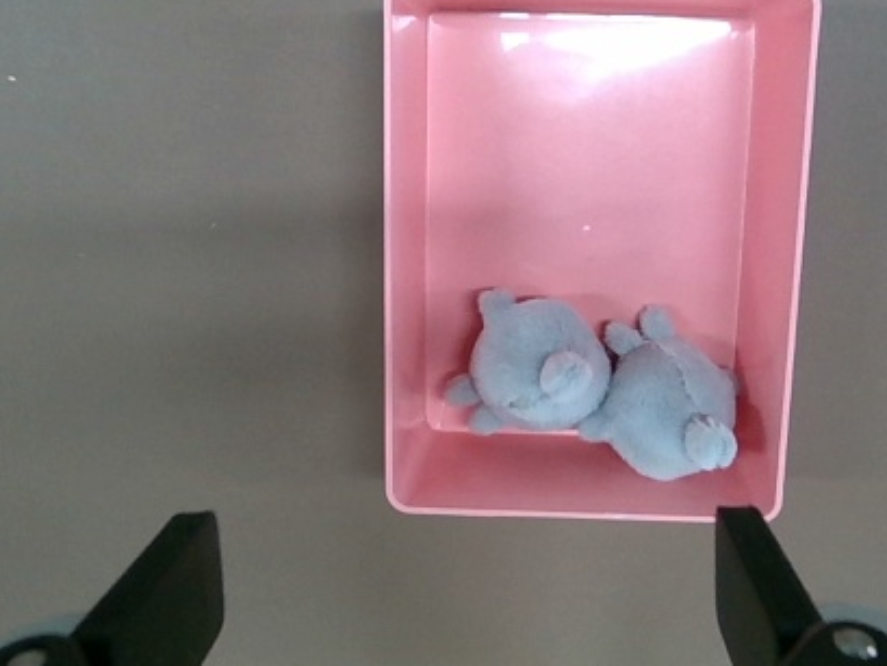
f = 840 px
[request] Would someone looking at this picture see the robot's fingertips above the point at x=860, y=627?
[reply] Yes.
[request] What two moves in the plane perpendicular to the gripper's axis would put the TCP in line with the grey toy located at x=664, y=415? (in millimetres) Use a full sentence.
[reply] Aligning the claw with the grey toy located at x=664, y=415 in the end effector's frame takes 103 mm right and 106 mm down.
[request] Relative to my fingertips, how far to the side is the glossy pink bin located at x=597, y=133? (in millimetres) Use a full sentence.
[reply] The lateral offset of the glossy pink bin located at x=597, y=133 from the gripper fingertips is 65 mm right.
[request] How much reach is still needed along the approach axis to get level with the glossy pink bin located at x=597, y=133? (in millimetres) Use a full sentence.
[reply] The approach depth from the fingertips to the glossy pink bin located at x=597, y=133 is about 416 mm.
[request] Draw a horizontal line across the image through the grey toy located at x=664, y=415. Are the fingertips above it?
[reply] No.
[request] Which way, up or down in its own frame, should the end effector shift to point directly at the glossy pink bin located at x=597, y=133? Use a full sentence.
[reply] For pointing at the glossy pink bin located at x=597, y=133, the required vertical shift in the gripper frame is up.
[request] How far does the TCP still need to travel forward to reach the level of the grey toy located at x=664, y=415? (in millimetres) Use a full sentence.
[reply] The approach-axis offset between the TCP and the grey toy located at x=664, y=415 is 353 mm.
